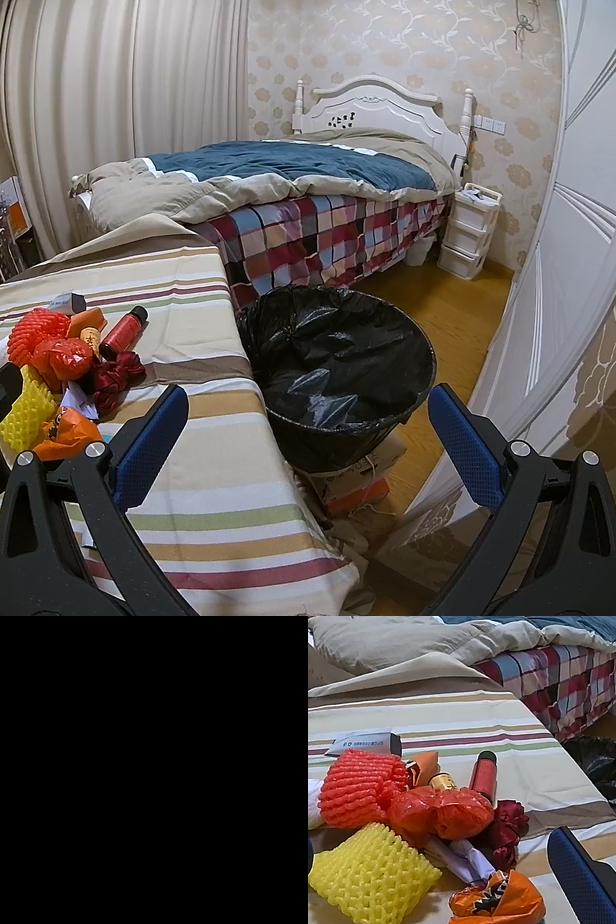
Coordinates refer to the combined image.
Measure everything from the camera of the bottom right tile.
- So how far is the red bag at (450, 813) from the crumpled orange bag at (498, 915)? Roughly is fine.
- roughly 73 mm
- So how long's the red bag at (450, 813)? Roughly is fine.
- Roughly 70 mm at its longest.
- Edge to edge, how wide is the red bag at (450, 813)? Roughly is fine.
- Probably around 34 mm.
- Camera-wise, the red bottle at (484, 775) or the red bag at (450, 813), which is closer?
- Looks like the red bag.
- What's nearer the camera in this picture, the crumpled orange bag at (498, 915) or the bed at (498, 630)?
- I'd say the crumpled orange bag.
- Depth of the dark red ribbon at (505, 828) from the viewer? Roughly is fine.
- Its depth is about 206 mm.
